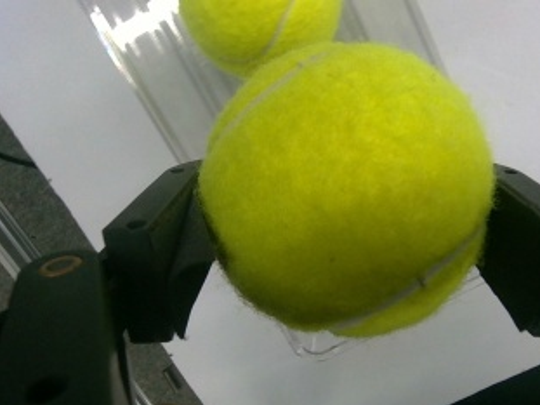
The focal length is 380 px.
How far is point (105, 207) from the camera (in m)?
0.213
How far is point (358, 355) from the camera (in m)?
0.242
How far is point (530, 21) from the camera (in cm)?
19.8
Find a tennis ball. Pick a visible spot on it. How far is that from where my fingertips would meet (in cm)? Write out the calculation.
Where the fingertips would meet: pixel (339, 192), depth ≈ 10.8 cm
Tennis ball: pixel (245, 30), depth ≈ 14.3 cm
Forward = object depth - fingertip depth = 14.3 - 10.8 = 3.5 cm
Right of the fingertips ≈ -3.4 cm
Down from the fingertips ≈ -6.3 cm
Total distance = √(forward² + right² + down²) = √(3.5² + (-3.4)² + (-6.3)²) = 8.0 cm
